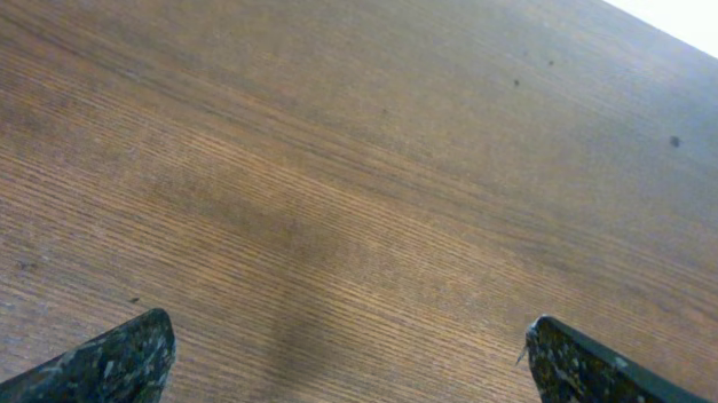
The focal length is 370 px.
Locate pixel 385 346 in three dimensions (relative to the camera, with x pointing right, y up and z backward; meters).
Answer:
(0.011, -0.062, -0.158)

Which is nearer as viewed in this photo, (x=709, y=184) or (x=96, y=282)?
(x=96, y=282)

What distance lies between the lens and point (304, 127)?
20.5 cm

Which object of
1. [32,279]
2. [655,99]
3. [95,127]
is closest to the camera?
[32,279]

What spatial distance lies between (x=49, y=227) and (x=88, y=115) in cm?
5.7

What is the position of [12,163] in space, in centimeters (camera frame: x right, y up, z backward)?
(-13.9, 1.5, -14.8)

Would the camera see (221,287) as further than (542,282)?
No

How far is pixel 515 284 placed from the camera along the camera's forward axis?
19.5cm

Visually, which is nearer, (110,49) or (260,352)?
(260,352)

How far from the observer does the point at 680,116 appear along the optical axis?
36.3cm

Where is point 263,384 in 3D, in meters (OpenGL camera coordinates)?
(-0.035, -0.067, -0.137)

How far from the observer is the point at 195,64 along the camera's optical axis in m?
0.20

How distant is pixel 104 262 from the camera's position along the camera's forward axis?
0.14 meters

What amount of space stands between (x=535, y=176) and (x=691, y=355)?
13.2 cm

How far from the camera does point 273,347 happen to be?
0.14 meters

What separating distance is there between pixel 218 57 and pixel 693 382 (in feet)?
1.04

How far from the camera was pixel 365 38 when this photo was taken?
26.5cm

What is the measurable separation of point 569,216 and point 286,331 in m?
0.19

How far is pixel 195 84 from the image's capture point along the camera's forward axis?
0.645ft

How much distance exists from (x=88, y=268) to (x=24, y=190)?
4.2cm

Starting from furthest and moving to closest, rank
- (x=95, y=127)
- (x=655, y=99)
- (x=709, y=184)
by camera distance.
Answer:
(x=655, y=99)
(x=709, y=184)
(x=95, y=127)

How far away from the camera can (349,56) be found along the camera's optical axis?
248 millimetres
